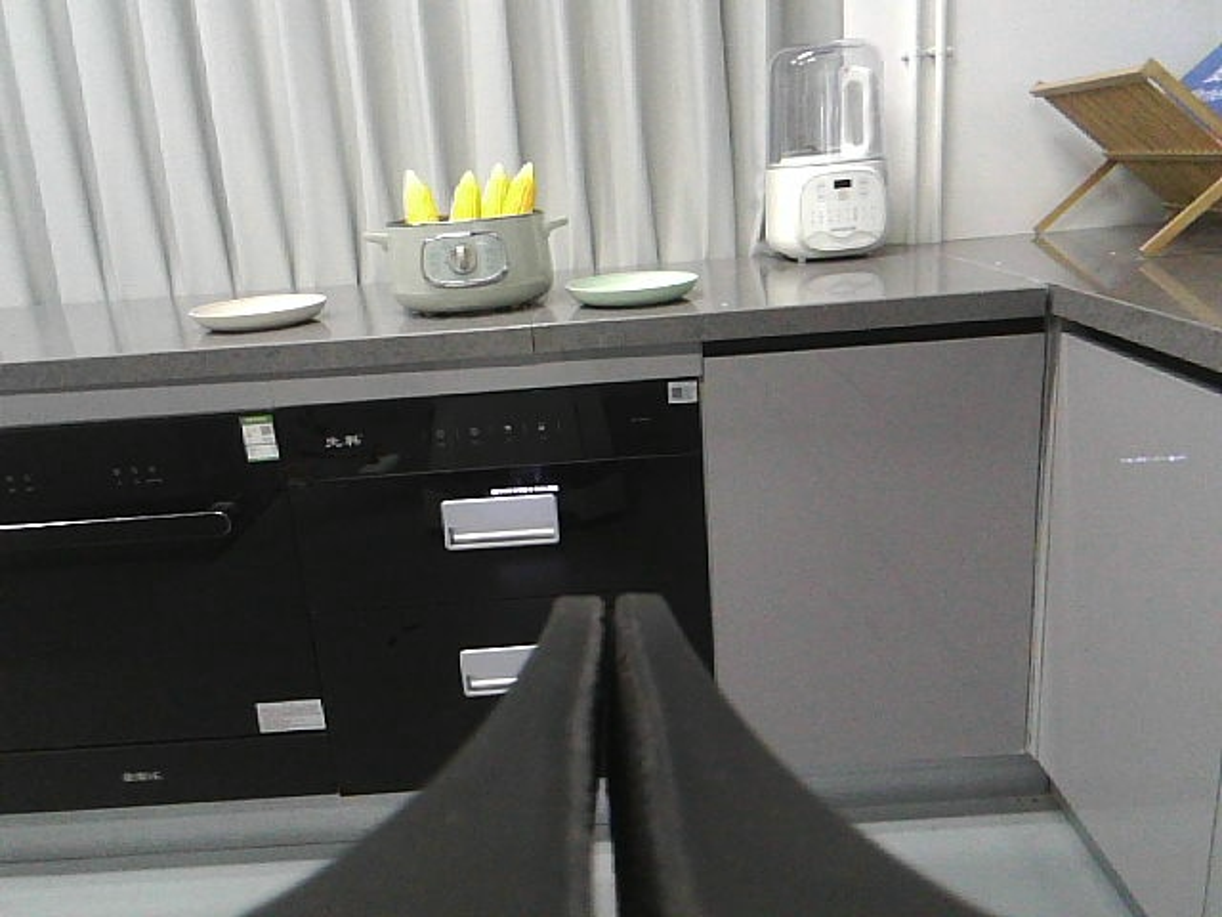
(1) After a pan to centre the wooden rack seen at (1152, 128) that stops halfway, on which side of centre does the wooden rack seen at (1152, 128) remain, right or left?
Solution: Right.
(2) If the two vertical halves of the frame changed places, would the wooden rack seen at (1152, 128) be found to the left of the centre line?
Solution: Yes.
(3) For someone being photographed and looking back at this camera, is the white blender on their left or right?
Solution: Left.
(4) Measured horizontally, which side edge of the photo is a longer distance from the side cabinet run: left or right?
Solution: Left.
